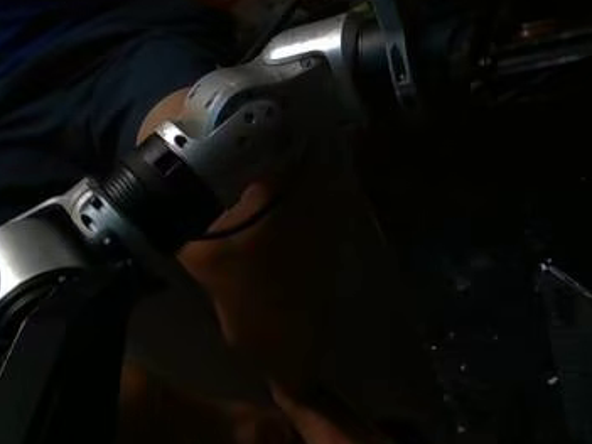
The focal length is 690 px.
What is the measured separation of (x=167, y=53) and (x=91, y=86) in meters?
0.098

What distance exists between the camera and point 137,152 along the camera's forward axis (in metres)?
0.338

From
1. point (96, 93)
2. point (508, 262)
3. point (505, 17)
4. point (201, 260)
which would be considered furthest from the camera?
point (96, 93)

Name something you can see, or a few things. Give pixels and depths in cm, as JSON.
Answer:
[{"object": "seated person", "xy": [80, 73], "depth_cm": 78.5}]

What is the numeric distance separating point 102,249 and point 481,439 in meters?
0.203

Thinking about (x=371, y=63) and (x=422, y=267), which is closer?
(x=422, y=267)

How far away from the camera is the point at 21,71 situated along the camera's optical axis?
0.791 meters

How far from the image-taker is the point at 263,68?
353 mm

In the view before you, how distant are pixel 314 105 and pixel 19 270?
16.1 cm

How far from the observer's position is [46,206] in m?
0.337

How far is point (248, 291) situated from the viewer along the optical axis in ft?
1.994

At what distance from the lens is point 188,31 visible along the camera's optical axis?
792mm

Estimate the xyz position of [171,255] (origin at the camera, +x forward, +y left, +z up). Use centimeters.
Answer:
(33.9, 6.2, -1.6)

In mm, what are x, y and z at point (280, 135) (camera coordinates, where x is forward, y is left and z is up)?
(338, 8, 44)

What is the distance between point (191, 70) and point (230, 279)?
25.9 centimetres

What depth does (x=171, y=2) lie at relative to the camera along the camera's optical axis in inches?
31.91

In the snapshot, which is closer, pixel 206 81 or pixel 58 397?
pixel 58 397

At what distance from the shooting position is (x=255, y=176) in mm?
346
